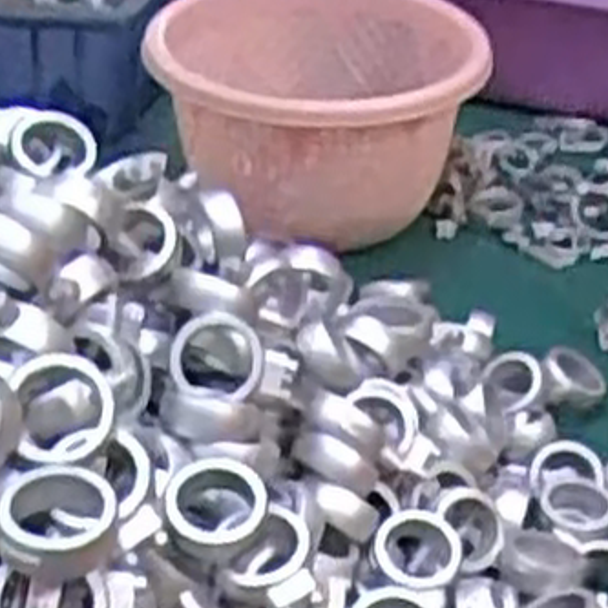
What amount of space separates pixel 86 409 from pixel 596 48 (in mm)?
415

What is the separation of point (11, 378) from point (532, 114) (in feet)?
1.499

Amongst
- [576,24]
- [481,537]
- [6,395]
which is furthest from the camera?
[576,24]

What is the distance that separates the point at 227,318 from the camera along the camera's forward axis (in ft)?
1.260

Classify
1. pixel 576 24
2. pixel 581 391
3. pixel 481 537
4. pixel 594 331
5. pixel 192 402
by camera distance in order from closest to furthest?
pixel 192 402
pixel 481 537
pixel 581 391
pixel 594 331
pixel 576 24

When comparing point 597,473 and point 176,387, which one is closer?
point 176,387

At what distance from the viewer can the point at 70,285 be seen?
1.195 feet

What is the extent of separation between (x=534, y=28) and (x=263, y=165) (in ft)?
0.549

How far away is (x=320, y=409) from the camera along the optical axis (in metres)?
0.411

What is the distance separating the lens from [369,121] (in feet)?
1.822

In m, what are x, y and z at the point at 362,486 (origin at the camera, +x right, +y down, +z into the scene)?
(0.017, 0.053, 0.409)

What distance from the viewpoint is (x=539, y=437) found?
19.37 inches

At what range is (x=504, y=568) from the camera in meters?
0.424

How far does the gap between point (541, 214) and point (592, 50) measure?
92 mm

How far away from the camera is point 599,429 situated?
0.520m

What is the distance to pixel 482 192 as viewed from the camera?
0.647m

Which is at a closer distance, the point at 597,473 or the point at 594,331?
the point at 597,473

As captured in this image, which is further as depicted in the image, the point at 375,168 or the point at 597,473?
the point at 375,168

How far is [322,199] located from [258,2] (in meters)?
0.100

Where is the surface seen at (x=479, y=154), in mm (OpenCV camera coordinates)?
(84, -72, 670)

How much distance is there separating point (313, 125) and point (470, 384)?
0.449ft

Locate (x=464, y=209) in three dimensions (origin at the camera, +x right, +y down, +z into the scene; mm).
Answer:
(74, -43, 638)

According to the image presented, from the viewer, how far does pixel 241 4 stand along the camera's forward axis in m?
0.644
